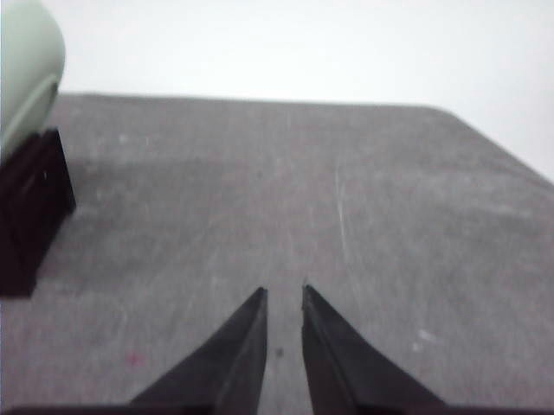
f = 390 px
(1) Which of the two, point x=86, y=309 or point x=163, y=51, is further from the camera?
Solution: point x=163, y=51
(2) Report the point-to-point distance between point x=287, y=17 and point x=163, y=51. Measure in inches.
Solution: 8.3 inches
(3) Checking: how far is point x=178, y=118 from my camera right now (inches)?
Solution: 23.7 inches
